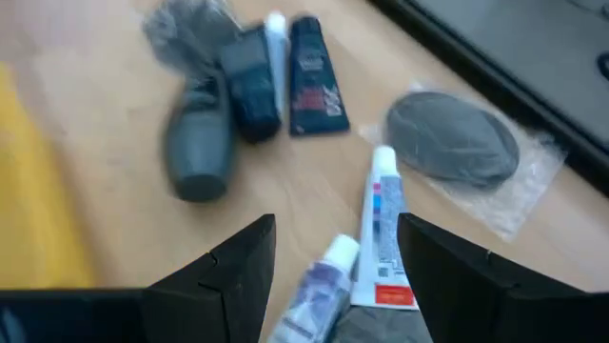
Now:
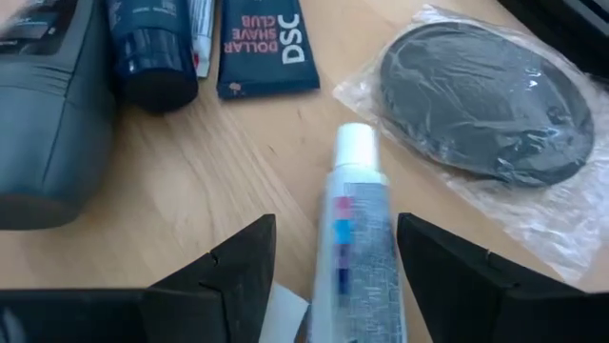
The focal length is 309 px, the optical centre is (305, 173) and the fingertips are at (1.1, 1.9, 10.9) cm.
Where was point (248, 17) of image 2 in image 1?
[307, 89]
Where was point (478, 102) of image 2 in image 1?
[447, 137]
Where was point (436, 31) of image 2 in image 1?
[420, 97]
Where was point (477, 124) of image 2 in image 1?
[447, 150]
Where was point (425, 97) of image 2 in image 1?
[415, 134]
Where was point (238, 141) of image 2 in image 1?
[303, 161]
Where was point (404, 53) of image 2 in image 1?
[401, 109]
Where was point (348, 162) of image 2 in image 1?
[380, 166]
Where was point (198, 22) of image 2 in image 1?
[276, 92]
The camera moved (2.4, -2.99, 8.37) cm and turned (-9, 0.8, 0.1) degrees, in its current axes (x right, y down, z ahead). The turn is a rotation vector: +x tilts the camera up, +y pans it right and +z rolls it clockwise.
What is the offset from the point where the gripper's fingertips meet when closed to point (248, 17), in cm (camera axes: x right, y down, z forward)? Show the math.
Match in image 1: (307, 89)
Lens distortion: small
Without the rotation = (307, 89) rotated by (9, -0.8, -0.1) degrees = (302, 34)
Shift in x = 302 - 248 = 54 px
Pixels from centre = 302 - 305 = -3 px
Depth = (focal length * move right - pixels from centre * move ahead) / shift = (309 * 2.4 - (-3) * 8.37) / 54 = (741.6 - (-25.11)) / 54 = 766.71 / 54 = 14.2 cm
Right of the camera = (x - centre x) * depth / focal length = (248 - 305) * 14.2 / 309 = -2.6 cm
Down from the camera = (y - centre y) * depth / focal length = (17 - 173) * 14.2 / 309 = -7.2 cm
Offset = (right, down, depth) - fingertips = (-2.6, -7.2, 14.2) - (1.1, 1.9, 10.9) = (-3.7, -9.1, 3.3) cm
Between the fingers? no
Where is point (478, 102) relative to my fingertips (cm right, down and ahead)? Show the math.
Match in image 1: (447, 137)
Lens distortion: small
Without the rotation = (447, 137) rotated by (9, -0.8, -0.1) degrees = (446, 87)
Shift in x = 446 - 478 = -32 px
Pixels from centre = 446 - 305 = 141 px
Depth = (focal length * move right - pixels from centre * move ahead) / shift = (309 * 2.4 - 141 * 8.37) / (-32) = (741.6 - 1180.17) / (-32) = -438.57 / (-32) = 13.7 cm
Right of the camera = (x - centre x) * depth / focal length = (478 - 305) * 13.7 / 309 = 7.7 cm
Down from the camera = (y - centre y) * depth / focal length = (102 - 173) * 13.7 / 309 = -3.1 cm
Offset = (right, down, depth) - fingertips = (7.7, -3.1, 13.7) - (1.1, 1.9, 10.9) = (6.6, -5.0, 2.8) cm
Between the fingers? no
